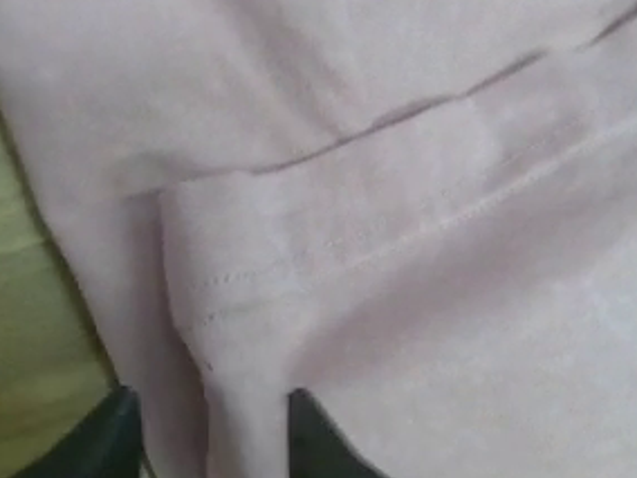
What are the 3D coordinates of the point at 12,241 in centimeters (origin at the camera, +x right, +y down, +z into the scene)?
(-6.0, 0.0, 16.9)

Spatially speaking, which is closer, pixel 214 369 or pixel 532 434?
pixel 214 369

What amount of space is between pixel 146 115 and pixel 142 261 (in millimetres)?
30

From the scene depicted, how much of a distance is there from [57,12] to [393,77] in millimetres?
78

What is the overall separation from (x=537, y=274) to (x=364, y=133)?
0.06 metres

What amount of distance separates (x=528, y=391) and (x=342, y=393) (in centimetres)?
5.0

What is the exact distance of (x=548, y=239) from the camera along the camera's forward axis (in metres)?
0.22

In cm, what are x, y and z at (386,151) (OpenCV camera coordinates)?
(1.5, -1.9, 20.1)

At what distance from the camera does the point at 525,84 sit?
22.6cm

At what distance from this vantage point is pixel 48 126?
17.2 centimetres

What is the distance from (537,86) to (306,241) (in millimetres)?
78

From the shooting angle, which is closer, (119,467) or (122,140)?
(119,467)

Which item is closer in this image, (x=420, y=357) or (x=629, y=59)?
(x=420, y=357)

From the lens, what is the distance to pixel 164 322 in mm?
183

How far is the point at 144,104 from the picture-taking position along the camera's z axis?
18.2 cm

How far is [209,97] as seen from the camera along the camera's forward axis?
18.9cm

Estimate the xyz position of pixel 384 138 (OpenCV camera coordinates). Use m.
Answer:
(0.014, -0.022, 0.201)

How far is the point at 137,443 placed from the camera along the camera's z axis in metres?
0.13

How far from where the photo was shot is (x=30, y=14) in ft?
0.56

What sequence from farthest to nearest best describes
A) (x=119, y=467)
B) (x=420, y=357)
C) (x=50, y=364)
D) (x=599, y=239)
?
1. (x=599, y=239)
2. (x=420, y=357)
3. (x=50, y=364)
4. (x=119, y=467)

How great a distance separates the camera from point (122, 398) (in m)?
0.14

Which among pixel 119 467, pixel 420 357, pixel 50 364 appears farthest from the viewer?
pixel 420 357

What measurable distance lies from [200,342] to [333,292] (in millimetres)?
33
